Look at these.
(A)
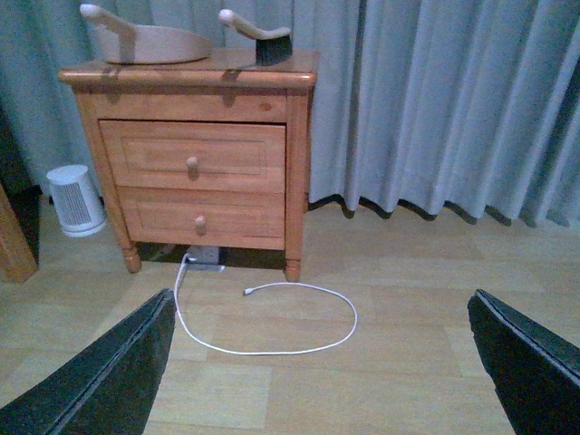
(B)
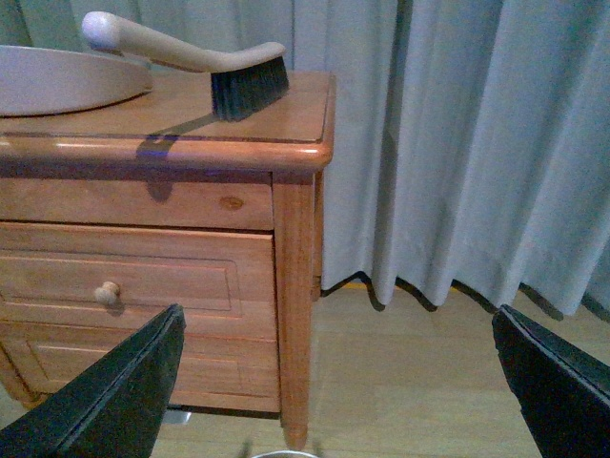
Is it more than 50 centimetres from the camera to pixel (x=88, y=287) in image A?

Yes

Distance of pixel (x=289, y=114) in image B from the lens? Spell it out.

Forty centimetres

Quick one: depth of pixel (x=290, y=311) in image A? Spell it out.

Eighty-four centimetres

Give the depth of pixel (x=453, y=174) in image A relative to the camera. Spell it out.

One hundred three centimetres

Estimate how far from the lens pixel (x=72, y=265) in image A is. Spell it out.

Ninety-seven centimetres

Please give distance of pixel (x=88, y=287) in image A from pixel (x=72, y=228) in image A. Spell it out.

Twenty-eight centimetres

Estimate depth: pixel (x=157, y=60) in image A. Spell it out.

Sixty-nine centimetres

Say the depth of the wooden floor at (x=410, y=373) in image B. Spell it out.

Seventy-six centimetres

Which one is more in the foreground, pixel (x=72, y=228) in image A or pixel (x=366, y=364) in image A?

Pixel (x=366, y=364) in image A

